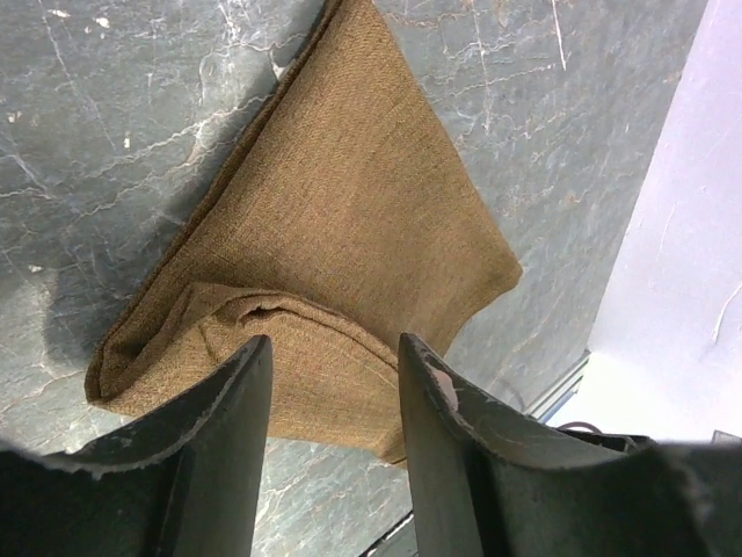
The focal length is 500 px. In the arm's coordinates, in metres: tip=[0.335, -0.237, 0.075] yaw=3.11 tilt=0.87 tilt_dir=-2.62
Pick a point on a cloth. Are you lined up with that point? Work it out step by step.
Cloth: at (340, 250)
Spot straight below the gripper: (228, 285)
Offset right in the image ≈ 0.065 m
Offset up in the image ≈ -0.008 m, ignoring height (the point only appears above the landing spot because of the viewpoint)
Image right, in the arm's axes = (cos(yaw), sin(yaw)) = (cos(3.11), sin(3.11)) = (-1.000, 0.032)
Image up, in the arm's axes = (-sin(yaw), cos(yaw)) = (-0.032, -1.000)
Move = offset right × image right + offset up × image up = 0.065 × (-1.000, 0.032) + (-0.008) × (-0.032, -1.000) = (-0.065, 0.010) m
Target = tip + move = (0.335, -0.237) + (-0.065, 0.010) = (0.270, -0.227) m
Length of the move = √((-0.065)² + 0.010²) = 0.066 m
Lined up (within 0.02 m)? 0.066 ≥ 0.02, so no
